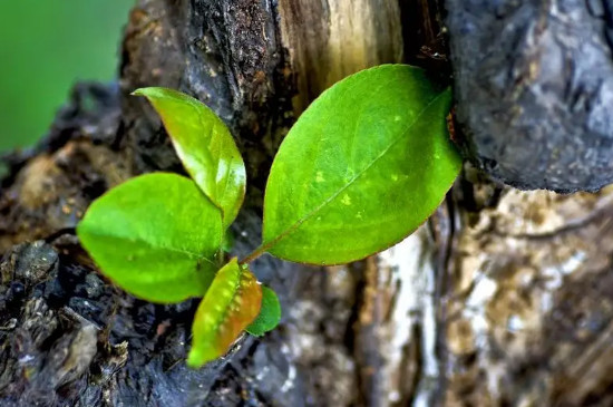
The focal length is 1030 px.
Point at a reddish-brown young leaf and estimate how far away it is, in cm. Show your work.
Position in the image: (224, 312)
Edges: (195, 367), (247, 268)
Apparent span = sqrt((247 - 195)^2 + (367 - 268)^2) = 112 px
Physical span ≈ 2.2 cm
Distance from the camera = focal length * physical span / apparent span = 1030 * 2.2 / 112 = 20.2 cm
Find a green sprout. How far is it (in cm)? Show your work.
Position in the image: (308, 199)
Edges: (104, 272), (445, 125)
Apparent span = sqrt((445 - 104)^2 + (272 - 125)^2) = 371 px
Physical span ≈ 7.8 cm
Distance from the camera = focal length * physical span / apparent span = 1030 * 7.8 / 371 = 21.7 cm
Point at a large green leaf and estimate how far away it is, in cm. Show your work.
Position in the image: (359, 167)
Edges: (279, 257), (435, 87)
Apparent span = sqrt((435 - 279)^2 + (257 - 87)^2) = 231 px
Physical span ≈ 4.9 cm
Distance from the camera = focal length * physical span / apparent span = 1030 * 4.9 / 231 = 21.8 cm
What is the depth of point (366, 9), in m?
0.24
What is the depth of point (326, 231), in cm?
21.8
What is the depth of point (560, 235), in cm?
28.7
